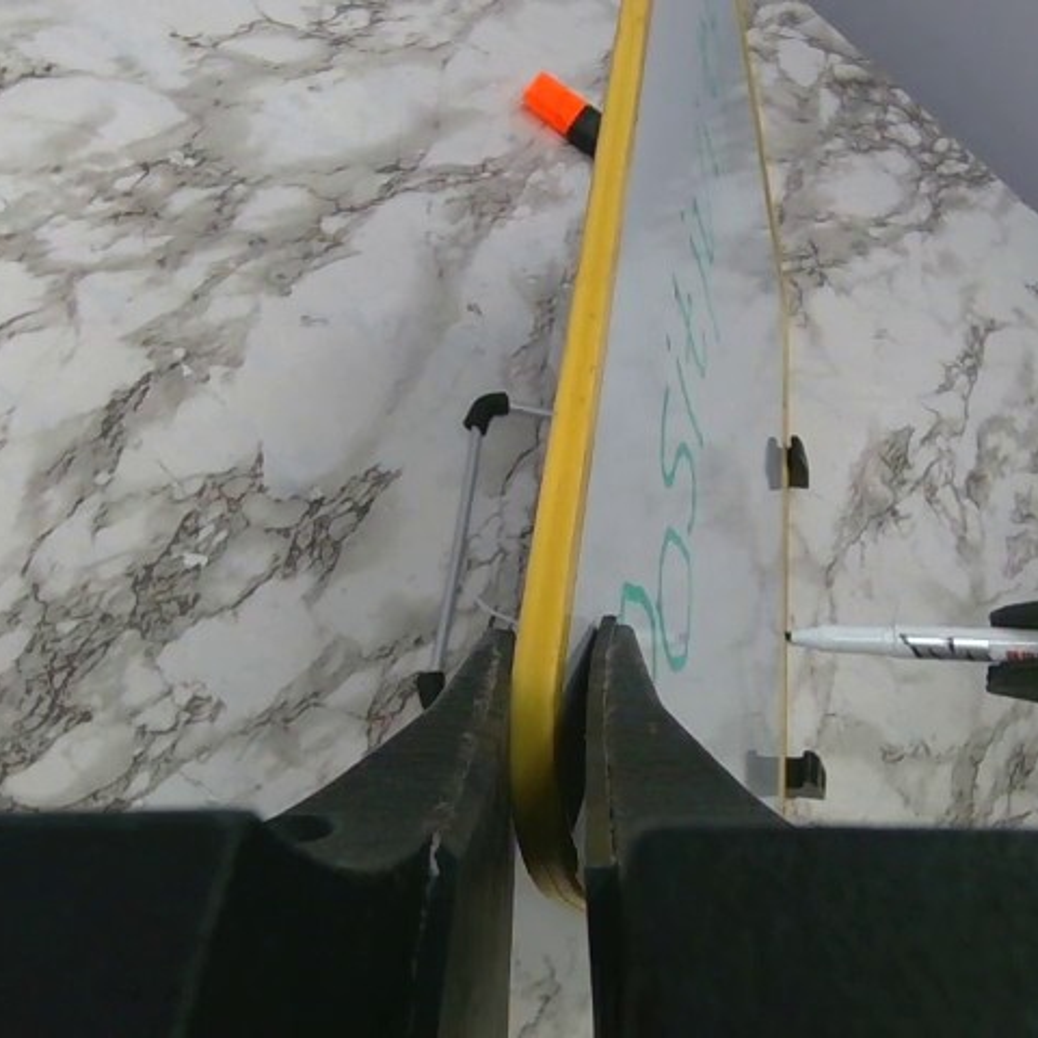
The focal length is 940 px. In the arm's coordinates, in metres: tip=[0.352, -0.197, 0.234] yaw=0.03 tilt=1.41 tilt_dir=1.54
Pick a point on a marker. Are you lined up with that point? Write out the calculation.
Marker: at (907, 643)
Where the gripper would land if it went straight down: (556, 649)
Error right in the picture ≈ 0.127 m
Error up in the picture ≈ 0.047 m
Picture right, in the arm's axes = (cos(yaw), sin(yaw)) = (cos(0.03), sin(0.03)) = (1.000, 0.030)
Picture up, in the arm's axes = (-sin(yaw), cos(yaw)) = (-0.030, 1.000)
Move = error right * picture right + error up * picture up = 0.127 * (1.000, 0.030) + 0.047 * (-0.030, 1.000) = (0.126, 0.051) m
Goal = tip + move = (0.352, -0.197) + (0.126, 0.051) = (0.478, -0.146) m
Distance to move = sqrt(0.126^2 + 0.051^2) = 0.136 m
Lined up (within 0.02 m)? 0.136 >= 0.02, so no
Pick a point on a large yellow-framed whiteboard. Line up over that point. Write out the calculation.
Large yellow-framed whiteboard: at (658, 552)
Where the gripper would land if it went straight down: (556, 649)
Error right in the picture ≈ 0.028 m
Error up in the picture ≈ 0.033 m
Picture right, in the arm's axes = (cos(yaw), sin(yaw)) = (cos(0.03), sin(0.03)) = (1.000, 0.030)
Picture up, in the arm's axes = (-sin(yaw), cos(yaw)) = (-0.030, 1.000)
Move = error right * picture right + error up * picture up = 0.028 * (1.000, 0.030) + 0.033 * (-0.030, 1.000) = (0.027, 0.034) m
Goal = tip + move = (0.352, -0.197) + (0.027, 0.034) = (0.379, -0.163) m
Distance to move = sqrt(0.027^2 + 0.034^2) = 0.043 m
Already lined up (within 0.02 m)? 0.043 >= 0.02, so no
